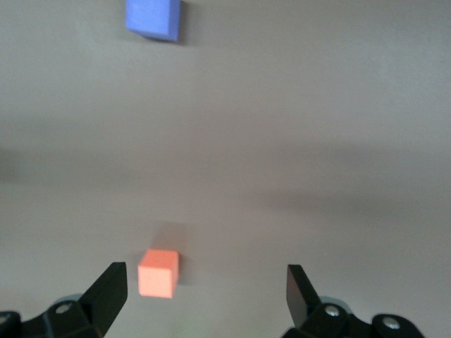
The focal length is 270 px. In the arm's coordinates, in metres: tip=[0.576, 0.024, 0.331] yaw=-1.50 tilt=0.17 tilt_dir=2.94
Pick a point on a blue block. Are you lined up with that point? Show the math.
Blue block: at (153, 19)
Spot straight below the gripper: (227, 152)
Error right in the image ≈ -0.097 m
Error up in the image ≈ 0.200 m
Image right, in the arm's axes = (cos(yaw), sin(yaw)) = (cos(-1.50), sin(-1.50)) = (0.071, -0.997)
Image up, in the arm's axes = (-sin(yaw), cos(yaw)) = (0.997, 0.071)
Move = error right × image right + error up × image up = -0.097 × (0.071, -0.997) + 0.200 × (0.997, 0.071) = (0.193, 0.111) m
Goal = tip + move = (0.576, 0.024) + (0.193, 0.111) = (0.769, 0.135) m
Length of the move = √(0.193² + 0.111²) = 0.223 m
Lined up (within 0.02 m)? 0.223 ≥ 0.02, so no
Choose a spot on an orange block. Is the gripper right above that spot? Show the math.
Orange block: at (158, 265)
Spot straight below the gripper: (227, 152)
Error right in the image ≈ -0.128 m
Error up in the image ≈ -0.203 m
Image right, in the arm's axes = (cos(yaw), sin(yaw)) = (cos(-1.50), sin(-1.50)) = (0.071, -0.997)
Image up, in the arm's axes = (-sin(yaw), cos(yaw)) = (0.997, 0.071)
Move = error right × image right + error up × image up = -0.128 × (0.071, -0.997) + (-0.203) × (0.997, 0.071) = (-0.211, 0.113) m
Goal = tip + move = (0.576, 0.024) + (-0.211, 0.113) = (0.365, 0.137) m
Length of the move = √((-0.211)² + 0.113²) = 0.239 m
Lined up (within 0.02 m)? 0.239 ≥ 0.02, so no
